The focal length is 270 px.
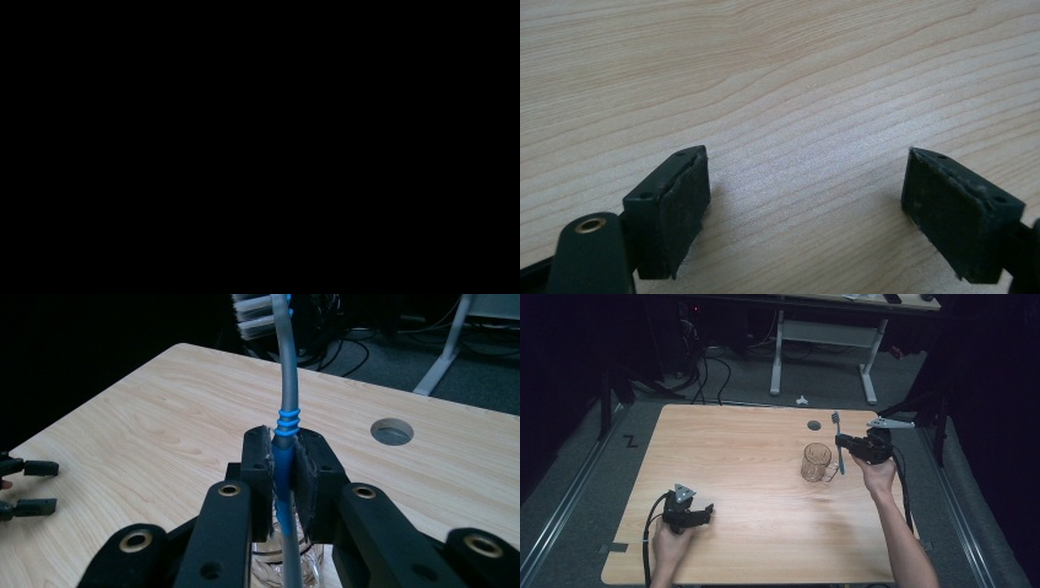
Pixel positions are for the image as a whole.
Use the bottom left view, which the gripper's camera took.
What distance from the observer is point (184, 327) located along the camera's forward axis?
116.5 centimetres

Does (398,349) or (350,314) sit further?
(350,314)

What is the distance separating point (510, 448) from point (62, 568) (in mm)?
514

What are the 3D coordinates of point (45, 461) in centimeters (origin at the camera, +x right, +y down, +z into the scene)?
(-32.3, 3.1, 40.0)

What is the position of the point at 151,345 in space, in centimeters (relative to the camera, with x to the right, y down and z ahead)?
(-42.2, -37.5, 103.7)

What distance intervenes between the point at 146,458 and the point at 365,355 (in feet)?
5.214

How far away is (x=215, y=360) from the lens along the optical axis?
562 millimetres

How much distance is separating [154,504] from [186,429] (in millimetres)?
134

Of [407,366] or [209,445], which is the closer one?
[209,445]

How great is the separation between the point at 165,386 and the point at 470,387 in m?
1.432

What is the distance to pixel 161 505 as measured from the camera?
12.96 inches

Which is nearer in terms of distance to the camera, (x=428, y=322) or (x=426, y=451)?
(x=426, y=451)

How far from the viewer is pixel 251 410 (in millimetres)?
422

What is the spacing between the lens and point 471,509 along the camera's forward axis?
0.252 m

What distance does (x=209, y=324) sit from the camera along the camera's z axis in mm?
1303

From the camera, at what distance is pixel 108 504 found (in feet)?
1.144

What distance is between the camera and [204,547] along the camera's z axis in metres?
0.054

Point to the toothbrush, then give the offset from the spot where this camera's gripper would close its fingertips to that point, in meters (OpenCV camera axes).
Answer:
[285, 454], offset (0.000, -0.002, -0.015)
